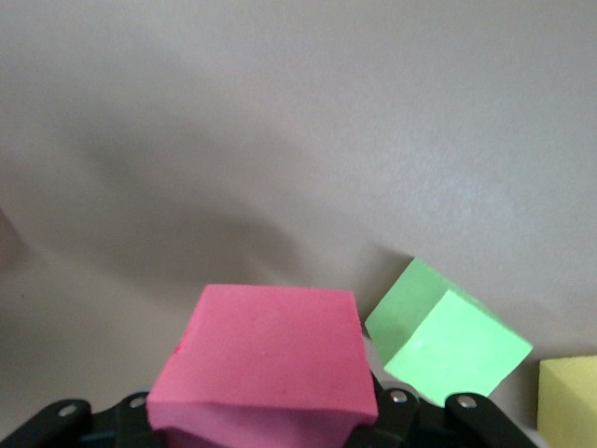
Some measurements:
d(the crimson block at pixel (x=262, y=359), the point at (x=73, y=391)) (inches)	9.7
point-to-point distance the point at (x=508, y=103)–the point at (x=108, y=20) (inches)	9.9
the crimson block at pixel (x=262, y=359) range from camera (inches)	4.2
distance from camera to the point at (x=482, y=315) (inches)	7.5
lens-to-point at (x=505, y=109) distance (inches)	8.9
camera-to-point at (x=122, y=135) distance (inches)	9.1
the point at (x=508, y=103) distance from viewpoint (inches)	8.9
